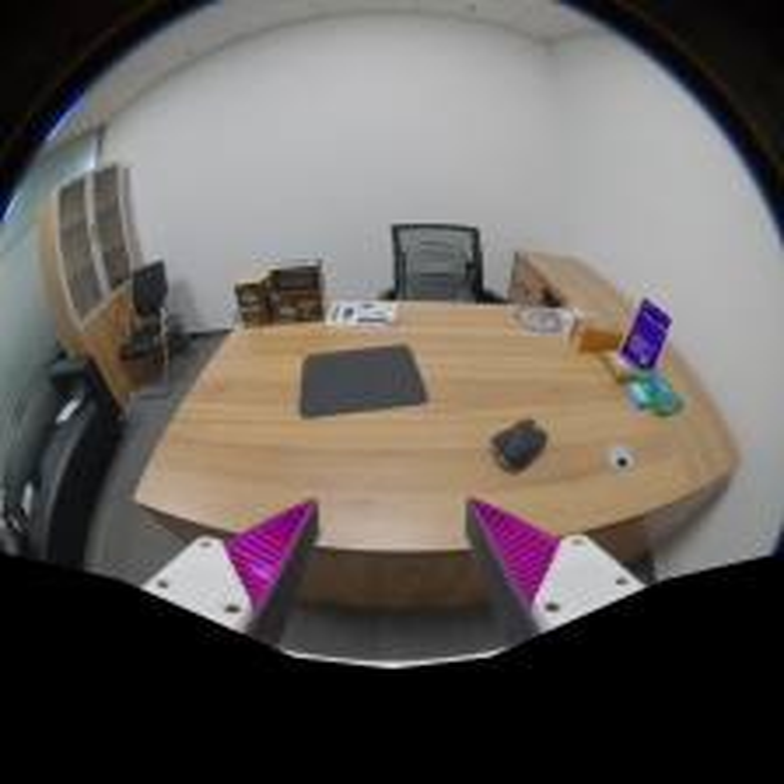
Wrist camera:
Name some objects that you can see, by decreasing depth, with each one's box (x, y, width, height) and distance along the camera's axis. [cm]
black chair: [119, 259, 73, 140], 188.0 cm
wooden cabinet: [508, 252, 59, 56], 134.9 cm
black chair: [378, 224, 126, 80], 122.3 cm
white paper booklet: [326, 301, 70, 25], 89.5 cm
white paper booklet: [514, 304, 70, 28], 86.2 cm
brown cardboard box: [270, 259, 56, 63], 79.2 cm
brown cardboard box: [234, 273, 39, 53], 75.9 cm
orange box: [570, 318, 53, 36], 70.4 cm
black mouse pad: [301, 346, 126, 74], 66.5 cm
black computer mouse: [490, 420, 56, 52], 46.9 cm

